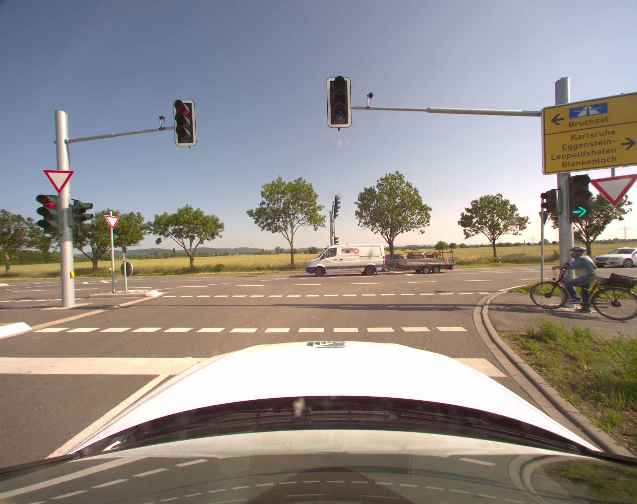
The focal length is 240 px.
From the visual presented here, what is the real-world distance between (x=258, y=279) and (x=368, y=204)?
911 inches

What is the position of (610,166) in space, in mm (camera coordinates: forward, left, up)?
(5990, -7214, 2074)

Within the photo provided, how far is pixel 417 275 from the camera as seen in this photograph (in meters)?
16.1

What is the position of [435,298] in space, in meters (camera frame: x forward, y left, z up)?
(7.74, -3.66, -1.53)

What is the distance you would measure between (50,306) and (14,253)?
48.4 metres

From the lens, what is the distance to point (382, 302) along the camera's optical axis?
7.48 m

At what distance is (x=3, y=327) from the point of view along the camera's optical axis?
487 centimetres

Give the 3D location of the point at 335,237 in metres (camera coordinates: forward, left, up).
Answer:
(24.67, -1.28, 1.32)

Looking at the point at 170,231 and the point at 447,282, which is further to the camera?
the point at 170,231

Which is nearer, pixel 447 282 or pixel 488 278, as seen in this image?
pixel 447 282

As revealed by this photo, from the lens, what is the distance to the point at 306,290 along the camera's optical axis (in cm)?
1023

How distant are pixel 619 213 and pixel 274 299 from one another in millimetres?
49741

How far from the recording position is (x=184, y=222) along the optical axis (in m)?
34.0

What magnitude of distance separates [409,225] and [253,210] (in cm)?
2019

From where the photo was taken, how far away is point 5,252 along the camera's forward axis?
3566 cm

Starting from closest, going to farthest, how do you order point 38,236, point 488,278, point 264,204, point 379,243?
1. point 488,278
2. point 379,243
3. point 264,204
4. point 38,236

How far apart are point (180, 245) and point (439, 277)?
32.8 metres

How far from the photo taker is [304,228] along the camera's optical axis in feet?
106

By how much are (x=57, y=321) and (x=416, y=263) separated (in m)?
17.7

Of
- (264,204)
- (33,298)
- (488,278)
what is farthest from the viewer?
(264,204)

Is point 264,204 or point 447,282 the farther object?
point 264,204

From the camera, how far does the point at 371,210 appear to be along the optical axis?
32.4 m

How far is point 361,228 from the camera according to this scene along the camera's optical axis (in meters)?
32.6
